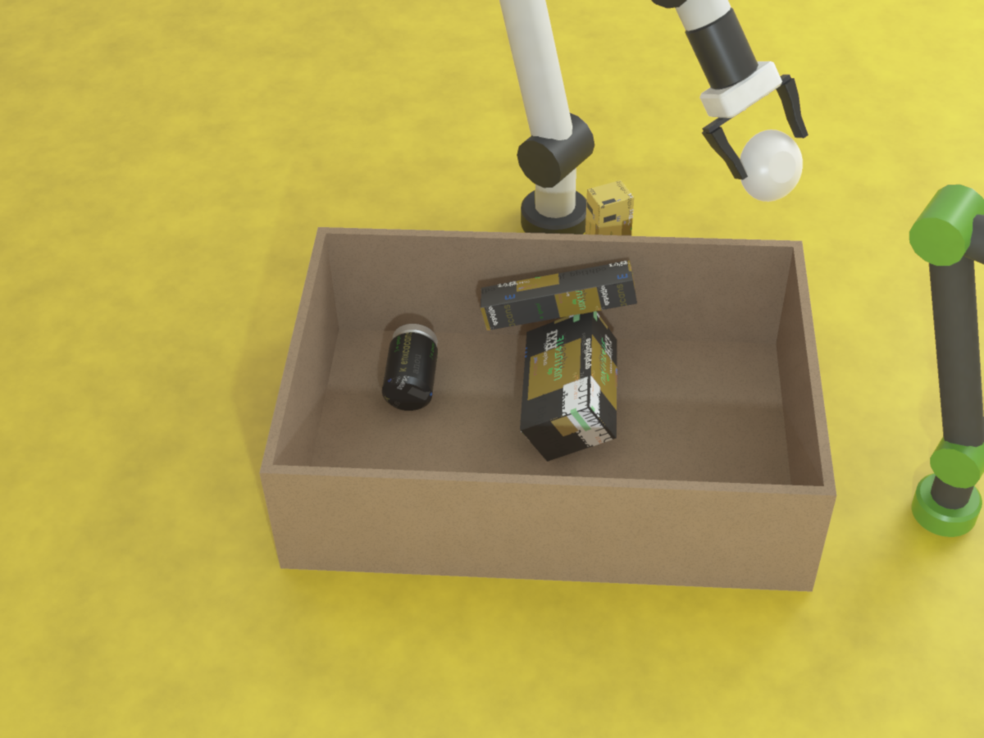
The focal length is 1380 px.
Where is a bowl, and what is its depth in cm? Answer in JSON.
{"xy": [771, 165], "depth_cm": 165.1}
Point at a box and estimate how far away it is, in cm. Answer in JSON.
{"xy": [558, 295], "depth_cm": 168.9}
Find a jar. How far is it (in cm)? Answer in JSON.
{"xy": [411, 367], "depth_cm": 170.5}
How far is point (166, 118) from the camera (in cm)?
218.9
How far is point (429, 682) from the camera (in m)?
1.471
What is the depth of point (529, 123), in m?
1.863
